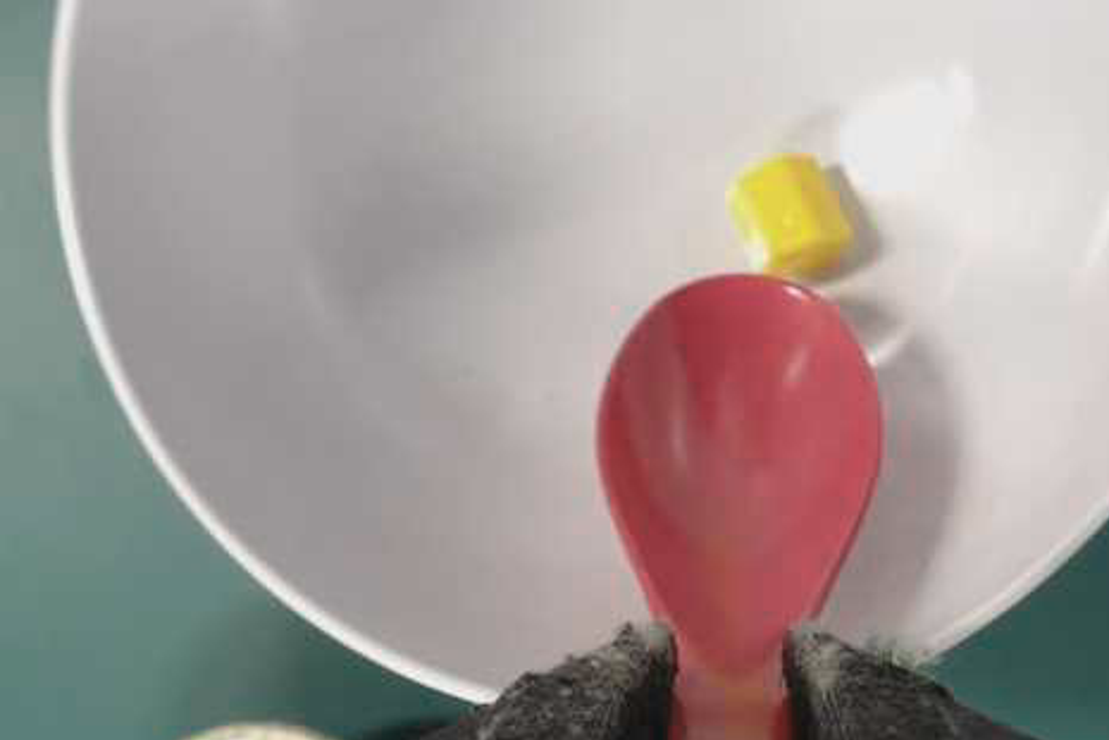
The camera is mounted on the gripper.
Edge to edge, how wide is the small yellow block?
0.6 inches
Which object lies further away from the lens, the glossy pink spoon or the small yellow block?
the small yellow block
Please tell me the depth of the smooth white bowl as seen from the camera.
8.7 inches
